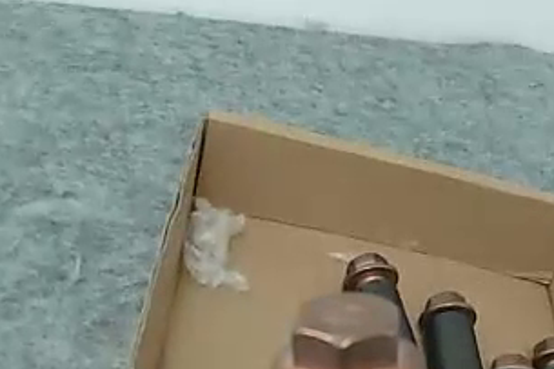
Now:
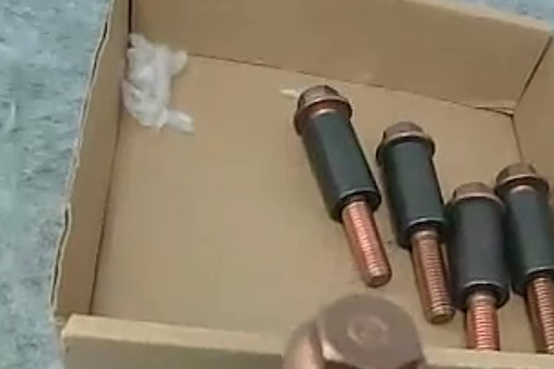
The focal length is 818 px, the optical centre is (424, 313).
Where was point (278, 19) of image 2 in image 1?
[334, 189]
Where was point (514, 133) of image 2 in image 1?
[550, 303]
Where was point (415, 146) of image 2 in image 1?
[457, 316]
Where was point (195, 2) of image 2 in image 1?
[258, 172]
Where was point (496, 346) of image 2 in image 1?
out of view
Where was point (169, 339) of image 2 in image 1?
out of view
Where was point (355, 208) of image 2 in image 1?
out of view
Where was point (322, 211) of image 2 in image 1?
out of view
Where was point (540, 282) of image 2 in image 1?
out of view
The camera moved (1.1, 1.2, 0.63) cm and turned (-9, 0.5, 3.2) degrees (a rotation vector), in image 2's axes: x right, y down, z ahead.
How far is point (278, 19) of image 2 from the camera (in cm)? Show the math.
In image 1: (334, 189)
Lens distortion: small
Corrected for the turn = (334, 189) rotated by (9, -0.5, -3.2) degrees = (313, 59)
Parallax in y = 59 - 19 = 40 px
Pixels from centre = 59 - 313 = -254 px
Depth = (focal length * move down - pixels from centre * move ahead) / parallax = (818 * 1.2 - (-254) * 0.63) / 40 = (981.6 - (-160.02)) / 40 = 1141.62 / 40 = 28.5 cm
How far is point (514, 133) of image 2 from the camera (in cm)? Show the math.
In image 1: (550, 303)
Lens distortion: small
Corrected for the turn = (550, 303) rotated by (9, -0.5, -3.2) degrees = (540, 166)
Parallax in y = 166 - 133 = 33 px
Pixels from centre = 166 - 313 = -147 px
Depth = (focal length * move down - pixels from centre * move ahead) / parallax = (818 * 1.2 - (-147) * 0.63) / 33 = (981.6 - (-92.61)) / 33 = 1074.21 / 33 = 32.6 cm
